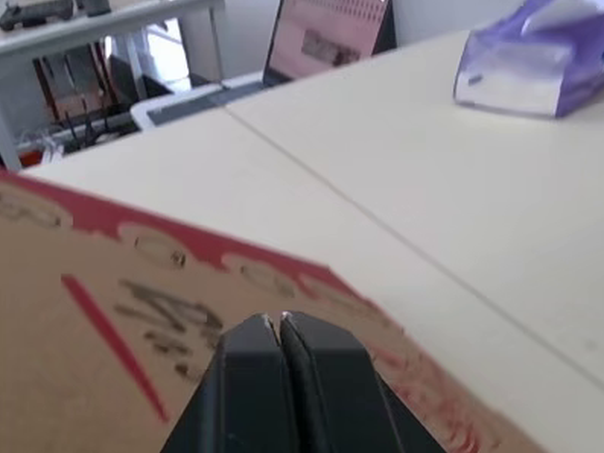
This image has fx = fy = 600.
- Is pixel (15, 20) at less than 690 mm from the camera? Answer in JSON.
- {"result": false}
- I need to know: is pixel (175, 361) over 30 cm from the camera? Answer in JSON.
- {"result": false}
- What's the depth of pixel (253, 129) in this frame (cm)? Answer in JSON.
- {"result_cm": 59.8}
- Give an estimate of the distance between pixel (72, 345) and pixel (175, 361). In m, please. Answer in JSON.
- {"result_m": 0.024}
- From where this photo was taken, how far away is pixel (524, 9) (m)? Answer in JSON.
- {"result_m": 0.566}
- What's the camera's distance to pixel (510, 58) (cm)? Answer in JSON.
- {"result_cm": 52.4}
